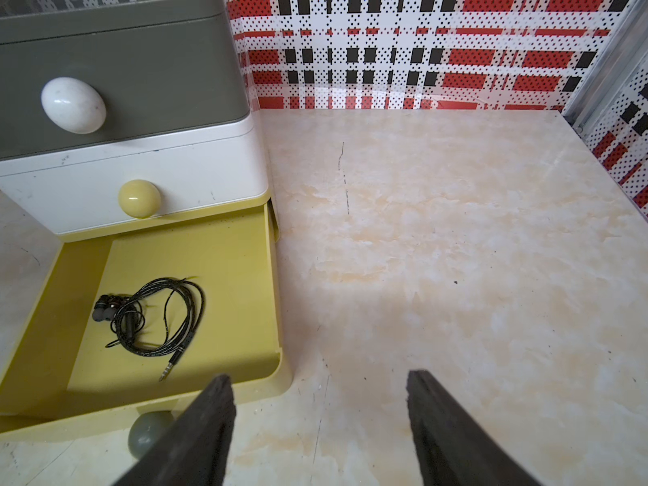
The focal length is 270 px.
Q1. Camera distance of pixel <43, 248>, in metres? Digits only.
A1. 0.326

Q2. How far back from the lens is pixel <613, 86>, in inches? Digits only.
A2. 16.9

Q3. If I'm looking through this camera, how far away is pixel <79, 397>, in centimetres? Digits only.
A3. 23.0

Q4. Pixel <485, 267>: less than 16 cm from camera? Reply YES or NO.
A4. NO.

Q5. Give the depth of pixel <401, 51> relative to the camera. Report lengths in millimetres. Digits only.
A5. 458

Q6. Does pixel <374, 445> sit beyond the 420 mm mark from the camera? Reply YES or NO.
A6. NO.

